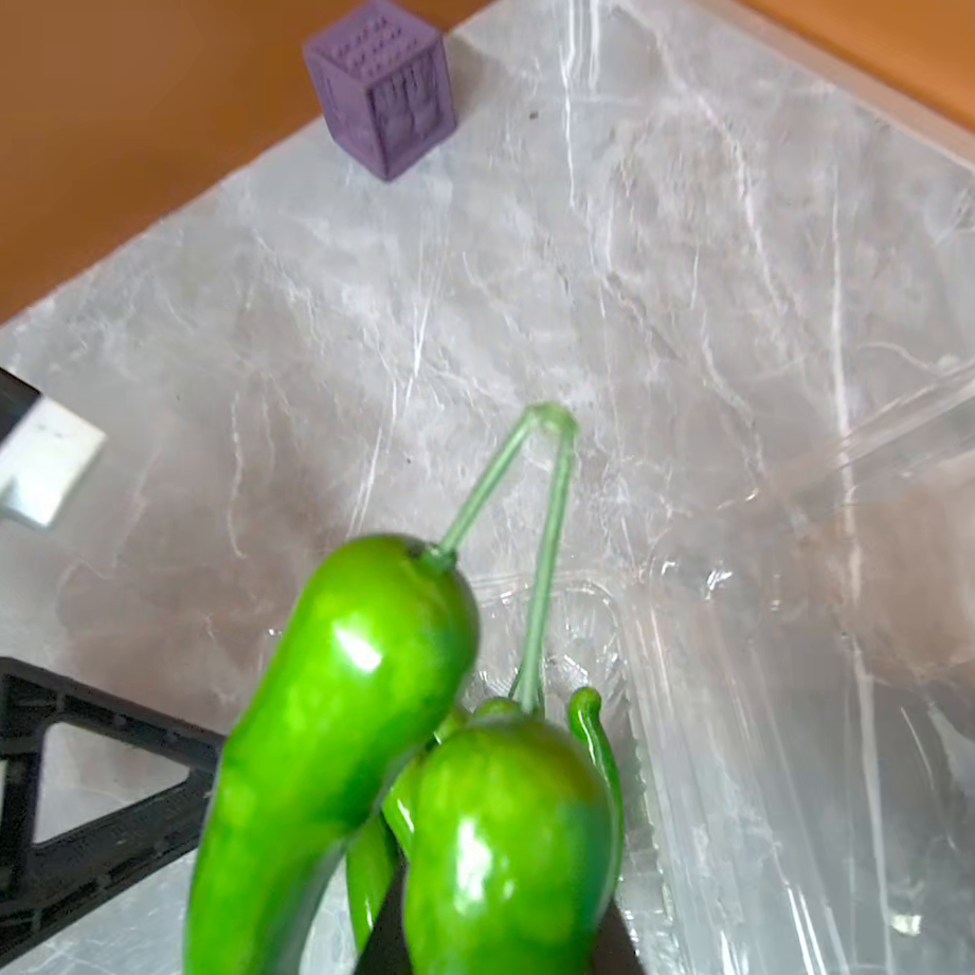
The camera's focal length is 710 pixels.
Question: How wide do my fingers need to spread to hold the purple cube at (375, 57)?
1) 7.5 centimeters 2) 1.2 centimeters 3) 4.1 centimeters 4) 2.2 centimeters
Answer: 1) 7.5 centimeters

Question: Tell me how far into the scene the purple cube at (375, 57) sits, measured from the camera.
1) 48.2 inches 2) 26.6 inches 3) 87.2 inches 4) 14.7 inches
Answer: 4) 14.7 inches

